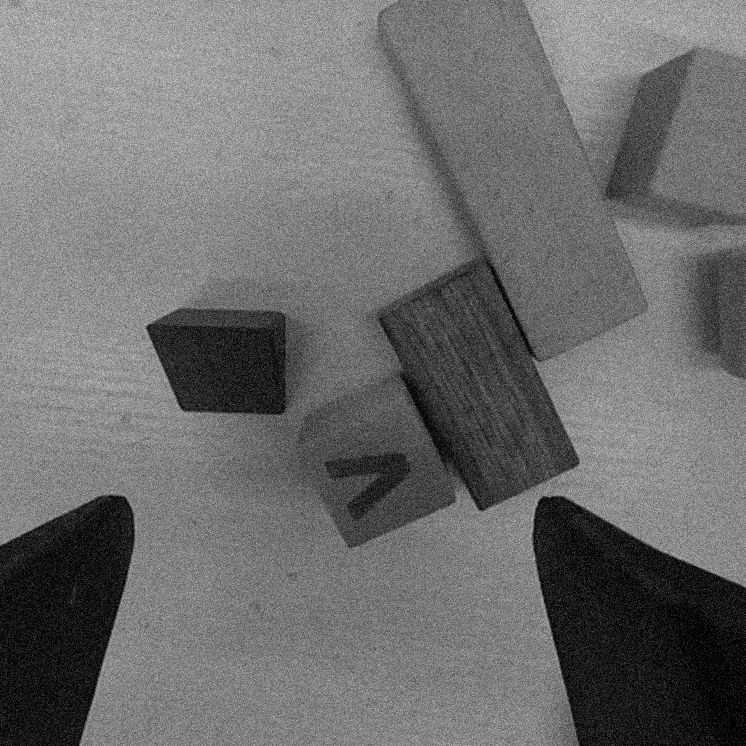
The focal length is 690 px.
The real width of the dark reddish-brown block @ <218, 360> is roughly 3.1 cm.
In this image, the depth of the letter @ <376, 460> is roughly 16.8 cm.
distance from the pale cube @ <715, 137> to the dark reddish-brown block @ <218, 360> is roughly 12.2 cm
